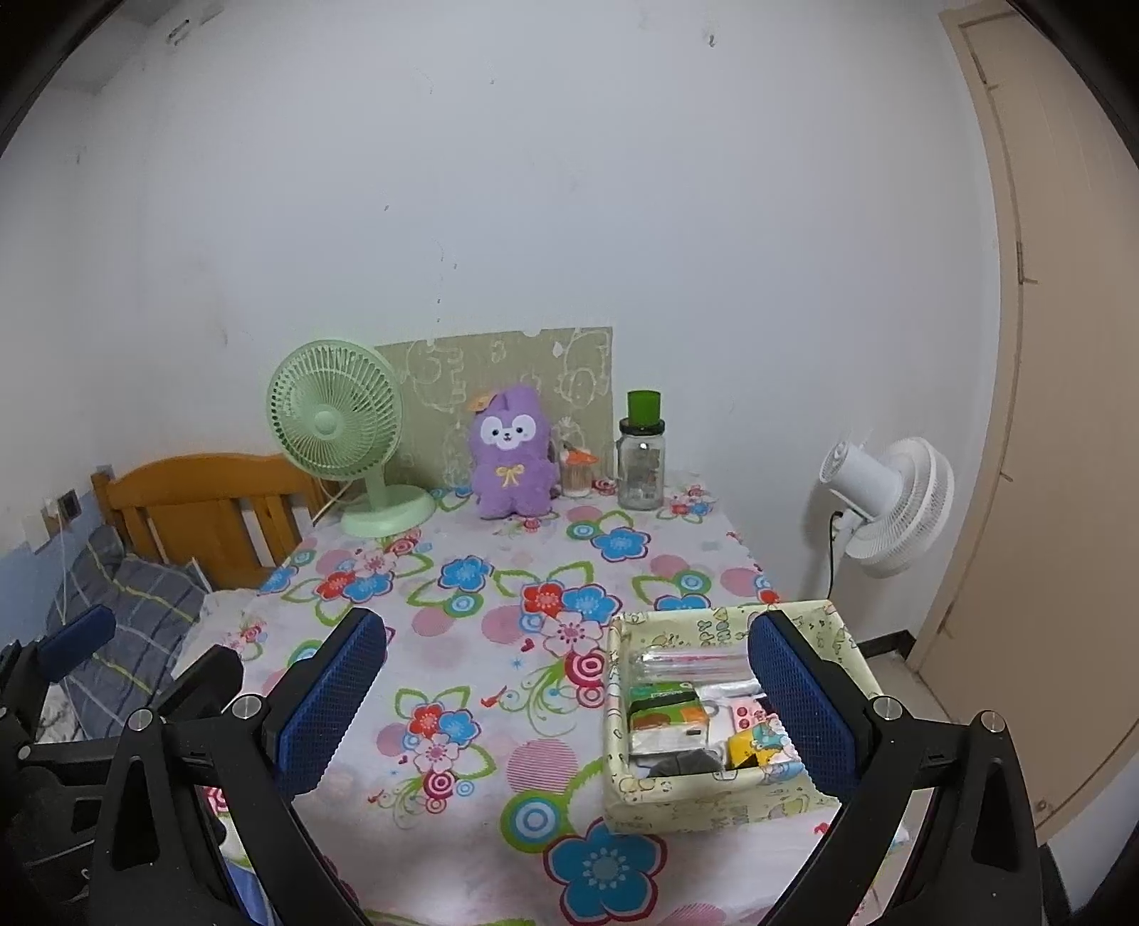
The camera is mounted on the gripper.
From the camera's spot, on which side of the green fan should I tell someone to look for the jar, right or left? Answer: right
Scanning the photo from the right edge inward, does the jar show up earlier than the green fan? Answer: yes
